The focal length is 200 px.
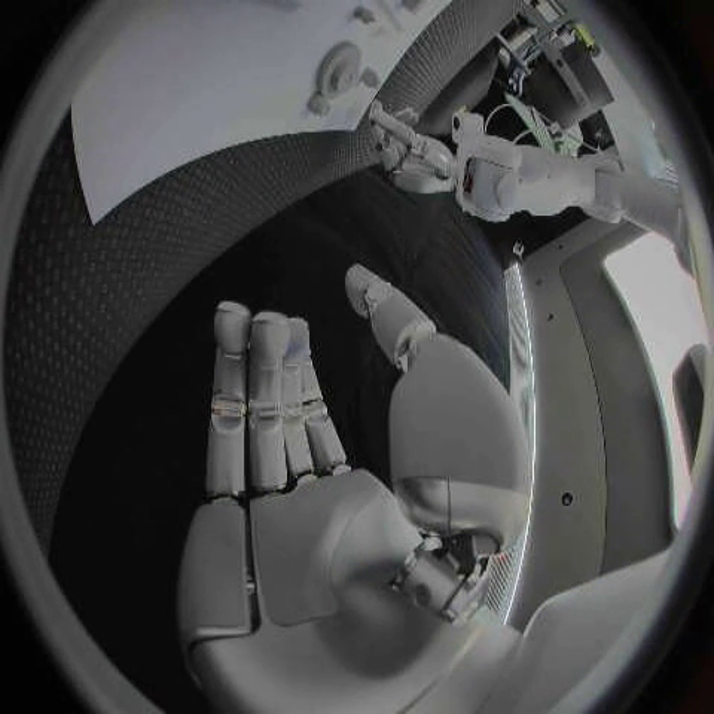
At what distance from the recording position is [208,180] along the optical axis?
13.5 cm

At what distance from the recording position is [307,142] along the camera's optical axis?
221 mm

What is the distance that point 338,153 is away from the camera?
321 millimetres

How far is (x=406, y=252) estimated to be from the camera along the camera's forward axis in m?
1.16

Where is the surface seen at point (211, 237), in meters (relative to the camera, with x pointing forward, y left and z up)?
(0.198, 0.173, 0.118)

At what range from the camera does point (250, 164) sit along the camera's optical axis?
170mm

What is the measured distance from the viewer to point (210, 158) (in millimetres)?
118

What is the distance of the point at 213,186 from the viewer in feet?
0.48

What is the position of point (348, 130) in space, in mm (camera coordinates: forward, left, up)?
(272, 4, 323)

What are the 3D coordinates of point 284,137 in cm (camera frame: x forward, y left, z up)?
(17.9, 8.0, 21.0)

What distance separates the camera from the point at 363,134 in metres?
0.33

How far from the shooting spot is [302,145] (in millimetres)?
218
